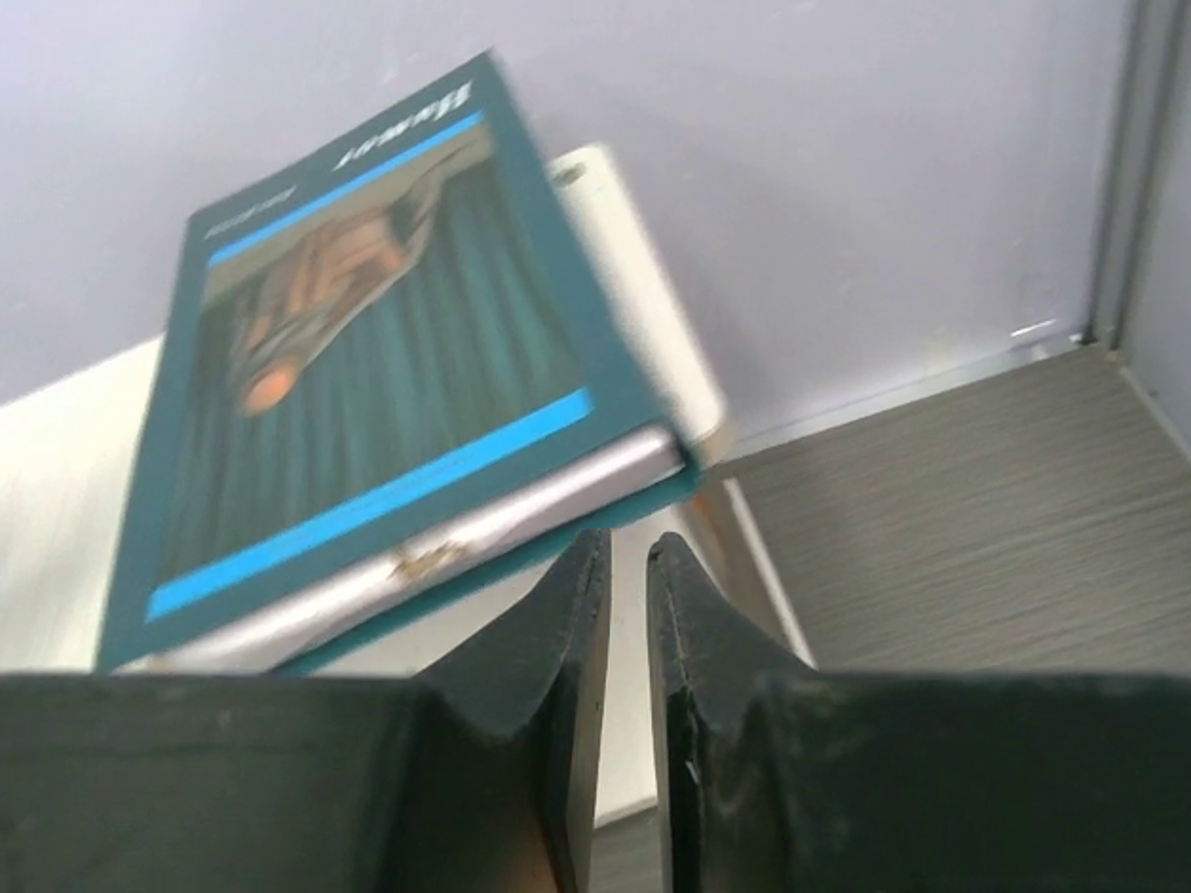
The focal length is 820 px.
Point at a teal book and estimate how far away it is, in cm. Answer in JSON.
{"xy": [407, 417], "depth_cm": 25.2}
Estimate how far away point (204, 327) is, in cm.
33.2
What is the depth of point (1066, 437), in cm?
61.2
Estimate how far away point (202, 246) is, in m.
0.385
